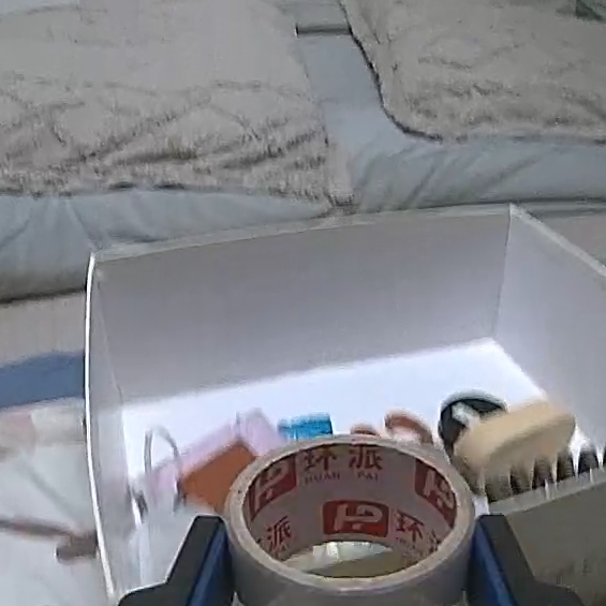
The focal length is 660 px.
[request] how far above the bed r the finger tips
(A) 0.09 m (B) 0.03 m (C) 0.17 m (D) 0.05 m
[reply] C
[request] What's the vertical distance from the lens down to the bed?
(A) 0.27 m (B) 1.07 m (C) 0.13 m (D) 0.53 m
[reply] A
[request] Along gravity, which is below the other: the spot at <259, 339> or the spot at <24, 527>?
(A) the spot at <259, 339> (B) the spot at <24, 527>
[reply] B
